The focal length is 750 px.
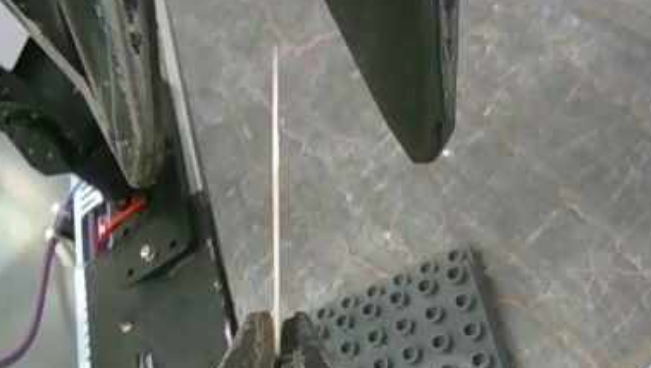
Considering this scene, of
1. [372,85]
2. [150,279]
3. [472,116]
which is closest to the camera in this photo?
[372,85]

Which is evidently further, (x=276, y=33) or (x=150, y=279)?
(x=276, y=33)

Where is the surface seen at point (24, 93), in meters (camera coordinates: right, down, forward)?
(-0.189, -0.056, 0.462)

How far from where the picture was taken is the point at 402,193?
17.33 inches

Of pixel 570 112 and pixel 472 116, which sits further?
pixel 472 116

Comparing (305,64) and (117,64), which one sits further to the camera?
(305,64)

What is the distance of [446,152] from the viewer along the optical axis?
1.436 feet

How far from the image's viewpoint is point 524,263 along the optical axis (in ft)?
1.23

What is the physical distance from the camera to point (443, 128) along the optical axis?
0.17 metres

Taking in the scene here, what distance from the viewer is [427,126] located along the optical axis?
0.17 meters

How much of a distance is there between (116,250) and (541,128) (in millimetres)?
312

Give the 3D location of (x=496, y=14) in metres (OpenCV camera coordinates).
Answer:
(0.105, -0.104, 0.475)

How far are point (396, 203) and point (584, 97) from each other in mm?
116

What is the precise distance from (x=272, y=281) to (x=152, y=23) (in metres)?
0.33

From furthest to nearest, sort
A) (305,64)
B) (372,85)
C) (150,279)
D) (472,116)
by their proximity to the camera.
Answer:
(305,64)
(150,279)
(472,116)
(372,85)

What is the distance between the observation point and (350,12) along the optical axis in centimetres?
19.4

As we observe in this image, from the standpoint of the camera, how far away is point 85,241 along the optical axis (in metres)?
0.58

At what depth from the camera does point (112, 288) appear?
0.53m

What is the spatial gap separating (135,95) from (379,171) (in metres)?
0.33

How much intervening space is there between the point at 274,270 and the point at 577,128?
0.604 ft

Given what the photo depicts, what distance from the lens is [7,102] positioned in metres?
0.46

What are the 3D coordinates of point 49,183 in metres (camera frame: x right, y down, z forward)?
(-0.251, 0.000, 0.663)

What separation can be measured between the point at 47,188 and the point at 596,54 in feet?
1.55
